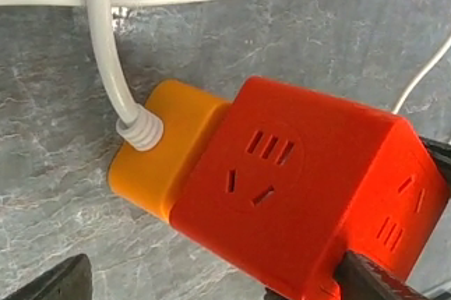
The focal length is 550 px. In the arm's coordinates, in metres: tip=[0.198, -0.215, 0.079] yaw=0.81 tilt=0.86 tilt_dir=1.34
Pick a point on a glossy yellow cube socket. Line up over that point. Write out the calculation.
Glossy yellow cube socket: pixel (148, 177)
Where the gripper would land: (70, 185)
Offset right in the picture ~ 0.017 m
Offset up in the picture ~ 0.004 m
Picture right, in the arm's axes = (cos(yaw), sin(yaw)) = (cos(0.81), sin(0.81)) = (0.689, 0.724)
Picture up, in the arm's axes = (-sin(yaw), cos(yaw)) = (-0.724, 0.689)
Move = offset right * picture right + offset up * picture up = 0.017 * (0.689, 0.724) + 0.004 * (-0.724, 0.689) = (0.009, 0.015) m
Target = tip + move = (0.198, -0.215) + (0.009, 0.015) = (0.207, -0.200) m
Distance to move = sqrt(0.009**2 + 0.015**2) = 0.017 m
Already lined up (within 0.02 m)? 0.017 < 0.02, so yes
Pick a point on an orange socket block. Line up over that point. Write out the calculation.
Orange socket block: pixel (303, 177)
Where the gripper would land: (70, 185)
Offset right in the picture ~ 0.029 m
Offset up in the picture ~ 0.018 m
Picture right, in the arm's axes = (cos(yaw), sin(yaw)) = (cos(0.81), sin(0.81)) = (0.689, 0.724)
Picture up, in the arm's axes = (-sin(yaw), cos(yaw)) = (-0.724, 0.689)
Move = offset right * picture right + offset up * picture up = 0.029 * (0.689, 0.724) + 0.018 * (-0.724, 0.689) = (0.007, 0.033) m
Target = tip + move = (0.198, -0.215) + (0.007, 0.033) = (0.205, -0.182) m
Distance to move = sqrt(0.007**2 + 0.033**2) = 0.034 m
Already lined up (within 0.02 m)? 0.034 >= 0.02, so no
